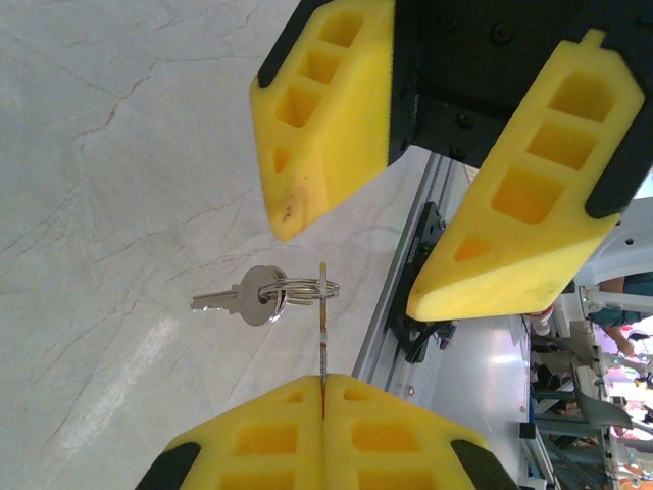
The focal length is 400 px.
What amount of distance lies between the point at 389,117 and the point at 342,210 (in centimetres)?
20.9

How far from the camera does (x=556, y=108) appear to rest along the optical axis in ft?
0.273

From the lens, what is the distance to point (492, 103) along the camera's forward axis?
12.4cm

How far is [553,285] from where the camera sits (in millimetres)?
81

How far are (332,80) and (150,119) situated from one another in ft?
0.444

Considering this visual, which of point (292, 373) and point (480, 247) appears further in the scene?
point (292, 373)

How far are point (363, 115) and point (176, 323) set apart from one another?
0.137 m

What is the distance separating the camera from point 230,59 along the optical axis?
0.822 ft

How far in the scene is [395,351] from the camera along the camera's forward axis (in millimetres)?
377

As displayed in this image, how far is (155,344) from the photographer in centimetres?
18.3

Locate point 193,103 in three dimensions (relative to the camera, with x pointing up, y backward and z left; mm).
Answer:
(79, -222, 71)

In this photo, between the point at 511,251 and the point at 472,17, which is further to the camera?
the point at 472,17

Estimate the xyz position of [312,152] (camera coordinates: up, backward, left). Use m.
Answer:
(0.022, -0.095, 0.002)

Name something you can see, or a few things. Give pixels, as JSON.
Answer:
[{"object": "key ring", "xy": [302, 290]}]

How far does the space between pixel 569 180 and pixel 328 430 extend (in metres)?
0.063

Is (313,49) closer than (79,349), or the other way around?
(313,49)

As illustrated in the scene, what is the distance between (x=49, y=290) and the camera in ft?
0.495

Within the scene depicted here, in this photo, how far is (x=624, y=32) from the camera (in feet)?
0.258
